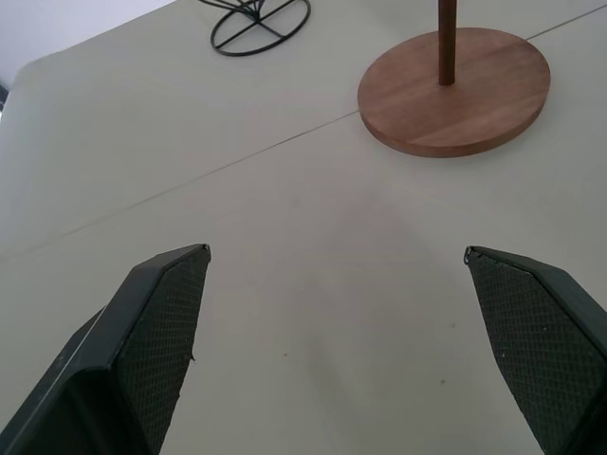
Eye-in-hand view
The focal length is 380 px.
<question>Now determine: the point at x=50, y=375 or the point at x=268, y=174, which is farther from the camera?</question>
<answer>the point at x=268, y=174</answer>
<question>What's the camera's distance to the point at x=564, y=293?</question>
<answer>Estimated at 3 inches.</answer>
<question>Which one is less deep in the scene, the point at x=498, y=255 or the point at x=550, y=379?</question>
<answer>Pretty sure it's the point at x=550, y=379.</answer>
